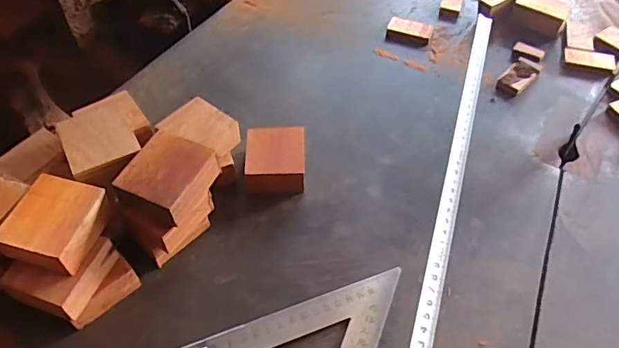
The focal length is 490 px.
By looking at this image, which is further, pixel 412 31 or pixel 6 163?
pixel 412 31

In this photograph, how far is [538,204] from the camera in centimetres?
46.4

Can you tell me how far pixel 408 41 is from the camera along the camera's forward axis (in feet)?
2.035

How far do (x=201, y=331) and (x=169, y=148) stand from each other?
0.479ft

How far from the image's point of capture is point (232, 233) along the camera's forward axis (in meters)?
0.443

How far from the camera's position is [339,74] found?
579 mm

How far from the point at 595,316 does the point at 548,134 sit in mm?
200

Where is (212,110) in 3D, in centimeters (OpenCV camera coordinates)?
(-9.1, -5.9, 45.8)

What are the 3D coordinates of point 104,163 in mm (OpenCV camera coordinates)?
(-160, -8, 382)

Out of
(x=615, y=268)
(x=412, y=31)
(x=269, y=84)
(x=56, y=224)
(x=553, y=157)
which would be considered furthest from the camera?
(x=412, y=31)

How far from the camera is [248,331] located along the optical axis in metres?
0.379

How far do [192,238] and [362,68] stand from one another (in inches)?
11.61

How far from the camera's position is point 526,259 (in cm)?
42.9

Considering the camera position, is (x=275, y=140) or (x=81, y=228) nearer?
(x=81, y=228)

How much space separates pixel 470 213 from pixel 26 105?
1.359 meters

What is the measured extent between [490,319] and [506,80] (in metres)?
0.289

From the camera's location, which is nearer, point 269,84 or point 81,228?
point 81,228

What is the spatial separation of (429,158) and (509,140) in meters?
0.094

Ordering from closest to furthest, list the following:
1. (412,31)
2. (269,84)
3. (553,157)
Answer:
(553,157) → (269,84) → (412,31)

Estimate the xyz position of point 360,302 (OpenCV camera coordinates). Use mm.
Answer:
(41, 104, 400)

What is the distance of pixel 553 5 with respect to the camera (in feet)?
2.060

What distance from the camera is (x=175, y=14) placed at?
744 mm

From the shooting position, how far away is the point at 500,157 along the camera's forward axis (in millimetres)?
502
